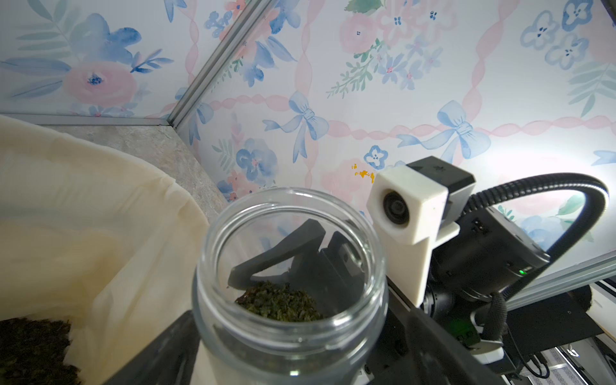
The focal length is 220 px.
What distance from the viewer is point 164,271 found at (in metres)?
0.22

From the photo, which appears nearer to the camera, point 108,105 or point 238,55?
point 108,105

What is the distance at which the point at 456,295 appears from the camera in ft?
0.62

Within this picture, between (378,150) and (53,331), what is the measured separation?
26.54 inches

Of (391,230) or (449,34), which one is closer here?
(391,230)

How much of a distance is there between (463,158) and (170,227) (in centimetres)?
63.4

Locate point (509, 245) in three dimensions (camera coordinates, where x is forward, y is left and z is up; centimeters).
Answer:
(15.1, -14.5, -3.2)

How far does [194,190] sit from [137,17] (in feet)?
1.22

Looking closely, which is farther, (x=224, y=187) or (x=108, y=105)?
(x=224, y=187)

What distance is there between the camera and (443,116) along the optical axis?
0.53 m

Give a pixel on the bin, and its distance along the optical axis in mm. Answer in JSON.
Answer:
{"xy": [99, 217], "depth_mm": 209}

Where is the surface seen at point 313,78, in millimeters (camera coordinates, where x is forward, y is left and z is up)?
(592, -26, 305)

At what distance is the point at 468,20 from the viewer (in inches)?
18.54

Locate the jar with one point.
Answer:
(289, 343)

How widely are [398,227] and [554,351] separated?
3.271ft

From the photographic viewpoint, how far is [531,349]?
651 millimetres

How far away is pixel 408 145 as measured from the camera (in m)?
0.57

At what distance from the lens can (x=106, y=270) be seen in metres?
0.25

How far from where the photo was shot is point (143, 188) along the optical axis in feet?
0.66
